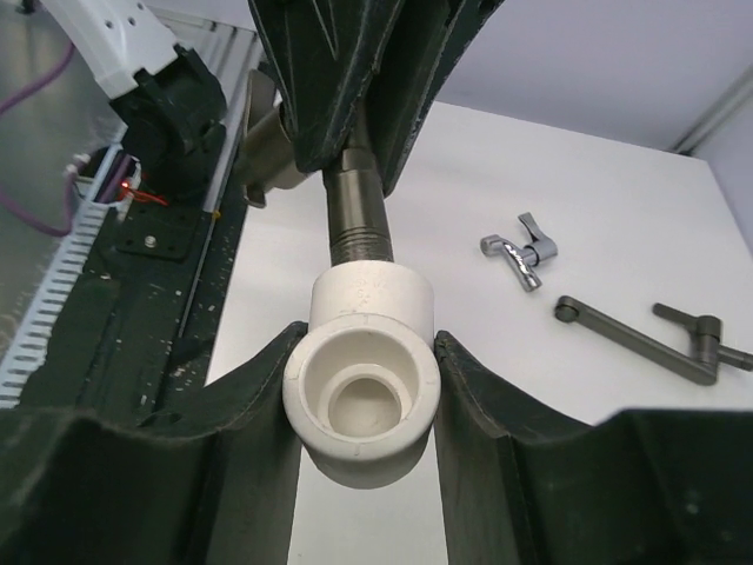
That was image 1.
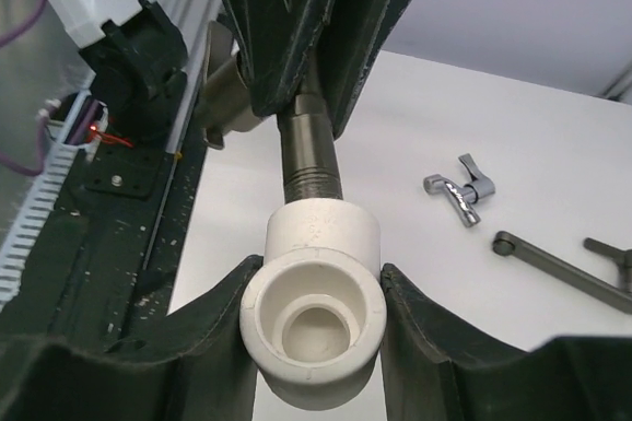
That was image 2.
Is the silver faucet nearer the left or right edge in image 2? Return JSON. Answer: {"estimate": "right"}
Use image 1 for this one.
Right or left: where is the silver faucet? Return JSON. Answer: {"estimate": "right"}
